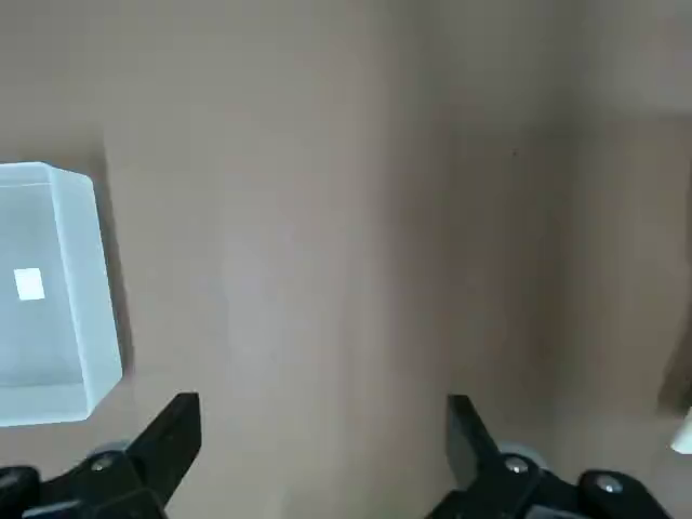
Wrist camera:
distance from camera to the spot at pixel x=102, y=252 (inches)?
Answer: 23.4
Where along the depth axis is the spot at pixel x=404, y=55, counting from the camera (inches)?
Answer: 22.5
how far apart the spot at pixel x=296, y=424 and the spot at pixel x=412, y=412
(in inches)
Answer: 7.1
